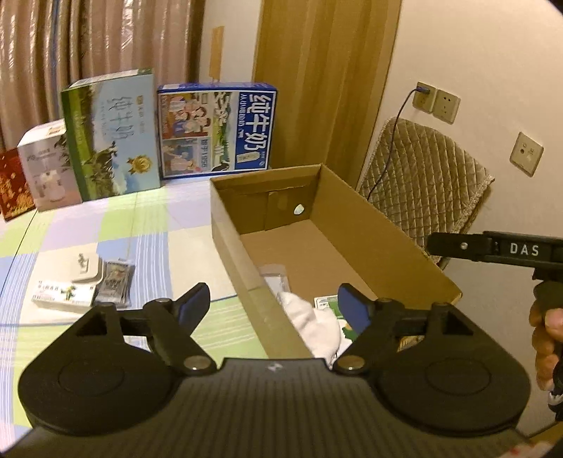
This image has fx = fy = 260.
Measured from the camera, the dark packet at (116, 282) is 337 millimeters away.
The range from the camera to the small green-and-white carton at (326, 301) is 351 millimeters.
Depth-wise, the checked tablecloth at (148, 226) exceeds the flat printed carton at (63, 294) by 184 millimeters.
